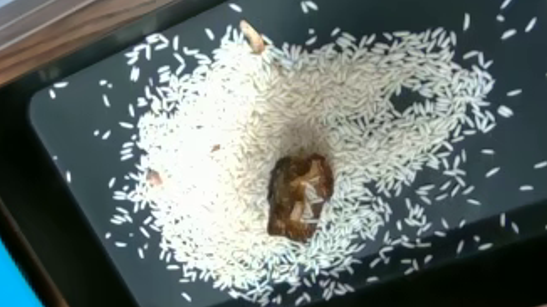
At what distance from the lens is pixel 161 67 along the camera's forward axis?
26.0 centimetres

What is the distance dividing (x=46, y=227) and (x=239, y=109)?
0.116 m

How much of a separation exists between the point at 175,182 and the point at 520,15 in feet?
0.582

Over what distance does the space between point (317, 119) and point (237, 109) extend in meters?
0.039

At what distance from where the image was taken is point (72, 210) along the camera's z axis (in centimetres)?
28.7

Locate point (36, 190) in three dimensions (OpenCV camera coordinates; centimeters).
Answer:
(-12.2, 1.9, 27.0)

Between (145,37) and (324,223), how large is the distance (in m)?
0.129

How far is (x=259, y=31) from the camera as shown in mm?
253

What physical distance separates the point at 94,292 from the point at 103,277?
0.034 ft

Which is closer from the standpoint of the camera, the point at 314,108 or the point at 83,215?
the point at 314,108

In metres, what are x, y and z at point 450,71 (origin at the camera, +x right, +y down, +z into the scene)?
(0.080, -0.037, 0.256)

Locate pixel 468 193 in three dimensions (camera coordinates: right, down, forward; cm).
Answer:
(9.6, 2.0, 27.6)

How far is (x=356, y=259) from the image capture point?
0.957ft

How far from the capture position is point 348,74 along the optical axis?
25.8 cm

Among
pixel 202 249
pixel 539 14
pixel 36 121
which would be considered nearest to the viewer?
pixel 539 14

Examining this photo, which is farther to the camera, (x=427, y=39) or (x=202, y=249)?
(x=202, y=249)

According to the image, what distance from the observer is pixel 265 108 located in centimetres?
26.4

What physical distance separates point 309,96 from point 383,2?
0.171 feet

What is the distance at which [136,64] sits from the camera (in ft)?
0.853

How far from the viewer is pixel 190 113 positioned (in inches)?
10.50

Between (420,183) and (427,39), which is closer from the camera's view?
(427,39)

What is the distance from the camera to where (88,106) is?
0.269 m

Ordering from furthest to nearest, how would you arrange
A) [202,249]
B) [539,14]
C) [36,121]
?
[202,249]
[36,121]
[539,14]
